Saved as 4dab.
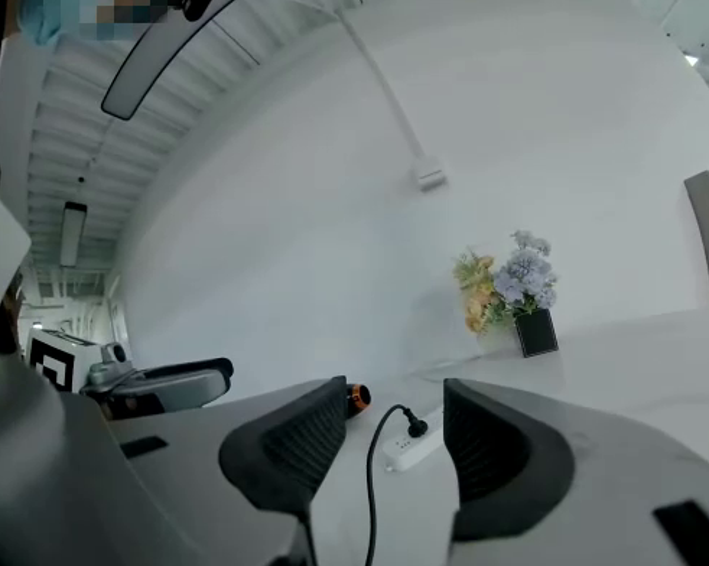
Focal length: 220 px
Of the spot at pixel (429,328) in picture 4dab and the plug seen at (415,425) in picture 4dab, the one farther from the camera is the spot at pixel (429,328) in picture 4dab.
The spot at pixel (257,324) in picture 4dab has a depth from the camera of 935mm.
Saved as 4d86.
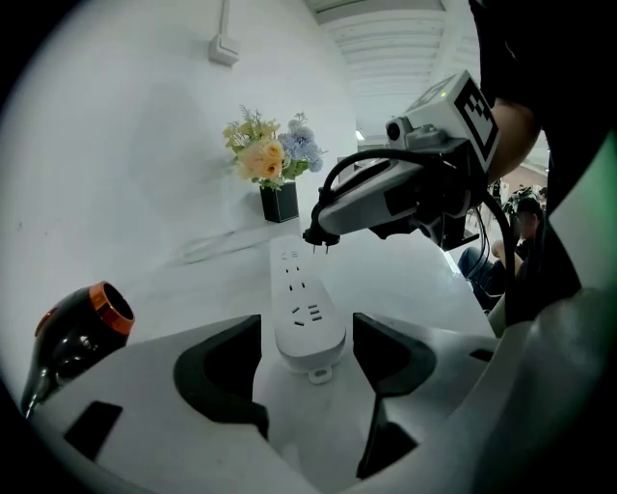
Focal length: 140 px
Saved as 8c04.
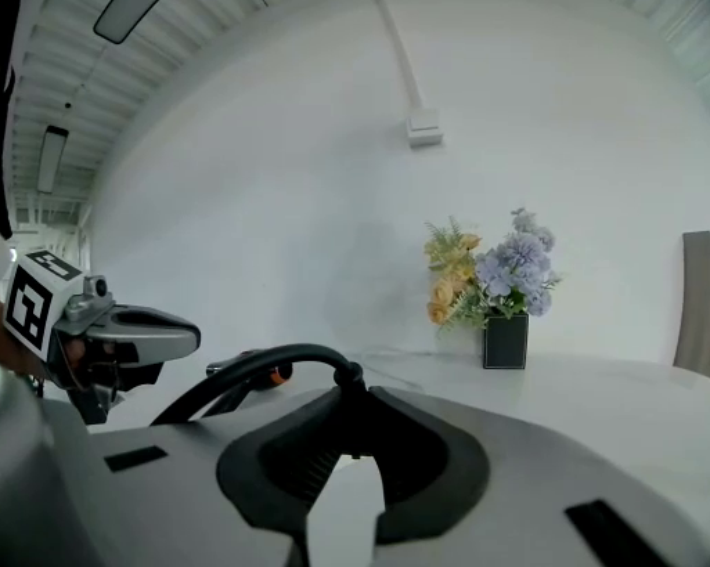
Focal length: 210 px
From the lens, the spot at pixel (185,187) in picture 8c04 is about 749mm away.
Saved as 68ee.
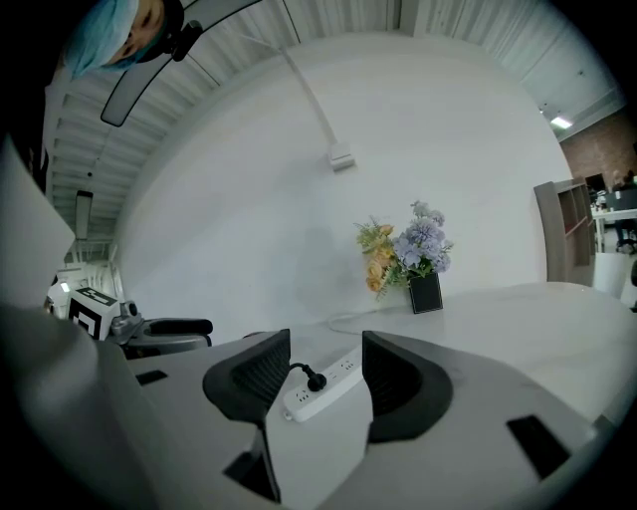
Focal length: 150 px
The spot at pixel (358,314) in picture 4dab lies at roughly 742mm from the camera.
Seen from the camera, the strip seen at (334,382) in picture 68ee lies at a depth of 224mm.
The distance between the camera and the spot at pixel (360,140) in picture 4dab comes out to 725mm.
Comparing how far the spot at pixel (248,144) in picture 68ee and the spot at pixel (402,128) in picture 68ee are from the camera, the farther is the spot at pixel (248,144) in picture 68ee.
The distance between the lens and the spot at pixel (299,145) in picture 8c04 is 581mm.
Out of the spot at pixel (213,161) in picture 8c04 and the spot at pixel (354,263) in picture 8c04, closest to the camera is the spot at pixel (354,263) in picture 8c04.
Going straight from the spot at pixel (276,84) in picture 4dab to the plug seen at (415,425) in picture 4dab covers 1554mm.
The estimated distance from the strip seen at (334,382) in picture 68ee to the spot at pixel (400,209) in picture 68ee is 547mm.
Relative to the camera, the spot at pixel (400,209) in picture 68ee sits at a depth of 494mm.
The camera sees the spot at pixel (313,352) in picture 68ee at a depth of 387mm.
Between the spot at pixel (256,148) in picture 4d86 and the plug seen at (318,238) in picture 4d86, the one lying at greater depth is the spot at pixel (256,148) in picture 4d86.
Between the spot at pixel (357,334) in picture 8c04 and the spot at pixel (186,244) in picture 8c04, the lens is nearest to the spot at pixel (357,334) in picture 8c04.
